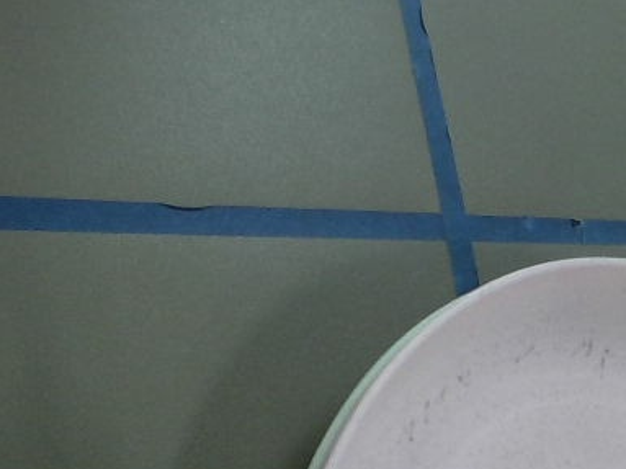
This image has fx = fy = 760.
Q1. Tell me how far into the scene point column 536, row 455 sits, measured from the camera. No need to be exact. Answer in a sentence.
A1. Its depth is about 227 mm.

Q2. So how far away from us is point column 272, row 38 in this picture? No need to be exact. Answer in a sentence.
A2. I'd say 254 mm.

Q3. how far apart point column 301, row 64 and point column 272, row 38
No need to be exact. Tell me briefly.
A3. roughly 13 mm

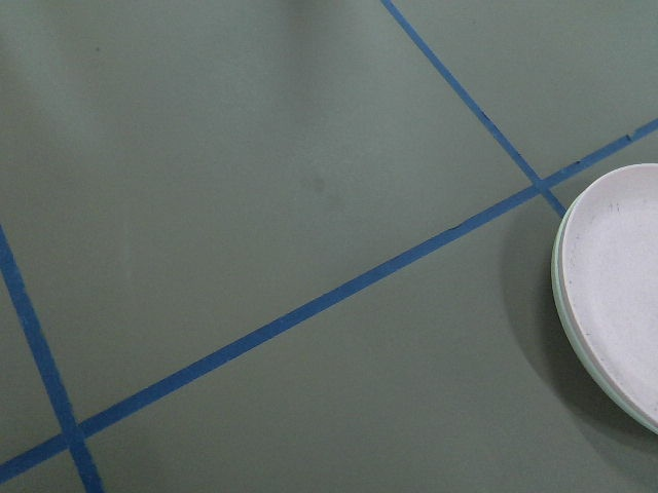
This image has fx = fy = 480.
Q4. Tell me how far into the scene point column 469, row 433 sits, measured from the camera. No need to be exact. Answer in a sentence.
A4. Its depth is about 319 mm.

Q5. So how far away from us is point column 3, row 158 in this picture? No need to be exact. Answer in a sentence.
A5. I'd say 343 mm.

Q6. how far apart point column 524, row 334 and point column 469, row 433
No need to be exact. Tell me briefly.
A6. roughly 87 mm

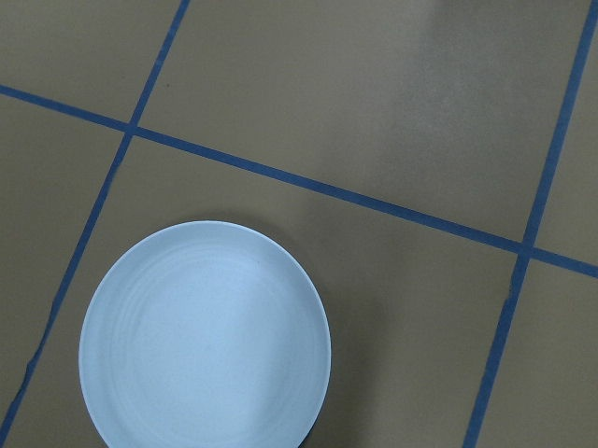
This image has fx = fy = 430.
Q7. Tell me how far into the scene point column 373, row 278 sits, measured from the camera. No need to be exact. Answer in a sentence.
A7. Its depth is about 394 mm.

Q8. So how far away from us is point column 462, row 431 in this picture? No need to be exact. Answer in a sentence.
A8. I'd say 361 mm.

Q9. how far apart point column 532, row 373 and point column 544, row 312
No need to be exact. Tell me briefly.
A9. roughly 53 mm

